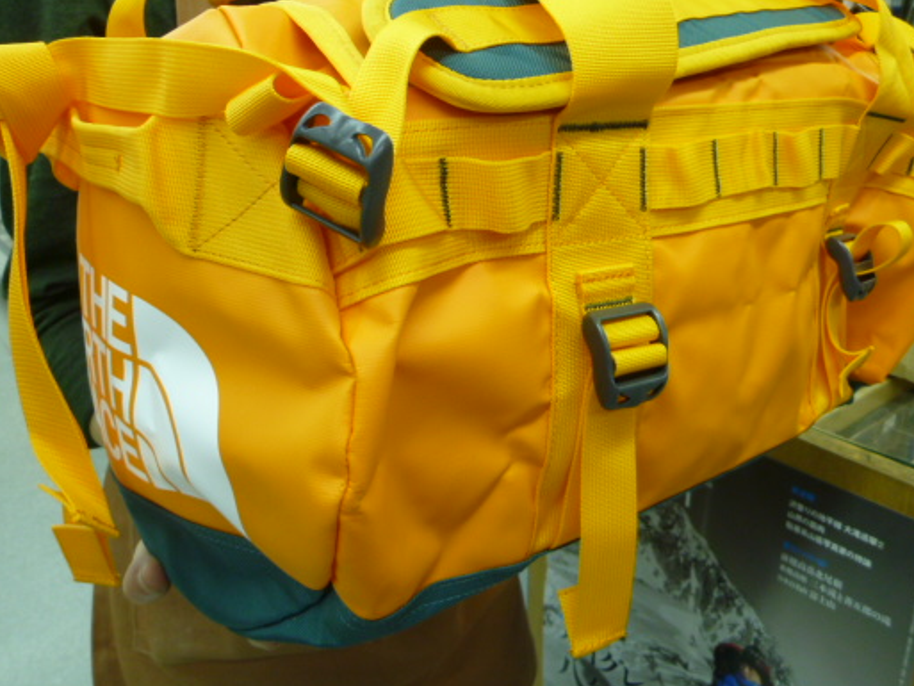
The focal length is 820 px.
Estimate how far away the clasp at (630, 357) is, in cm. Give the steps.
Opposite edges: (625, 304), (625, 409)
True span: about 6.2 cm
Span in pixels = 409 - 304 = 105 px
Depth = focal length * true span / span in pixels = 820 * 6.2 / 105 = 48.4 cm
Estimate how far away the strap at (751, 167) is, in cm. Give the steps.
Opposite edges: (648, 179), (847, 150)
True span: about 14.0 cm
Span in pixels = sqrt((847 - 648)^2 + (179 - 150)^2) = 201 px
Depth = focal length * true span / span in pixels = 820 * 14.0 / 201 = 57.1 cm
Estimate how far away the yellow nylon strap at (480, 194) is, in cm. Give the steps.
Opposite edges: (410, 173), (551, 167)
True span: about 7.4 cm
Span in pixels = sqrt((551 - 410)^2 + (173 - 167)^2) = 141 px
Depth = focal length * true span / span in pixels = 820 * 7.4 / 141 = 43.0 cm
